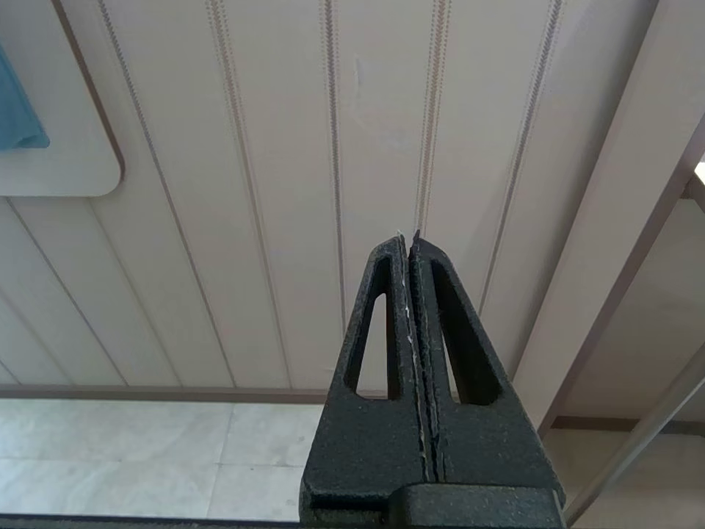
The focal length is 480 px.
The z-distance from the camera to the spot at (95, 431) is 103.2 cm.
The spot at (510, 203) and the spot at (165, 438) differ in depth, and the closer of them is the spot at (510, 203).
Straight-line distance, the spot at (95, 51) to the spot at (510, 203): 55.4 cm.
Subtracting the depth of the spot at (95, 51) from that of the spot at (591, 445) gives 42.3 cm.
The direct distance between the spot at (95, 431) and the spot at (591, 445) works out to 105.1 cm.
The range from the camera to the spot at (502, 235) is 71.1 cm.
In camera coordinates, the spot at (537, 181) has a depth of 64.5 cm.
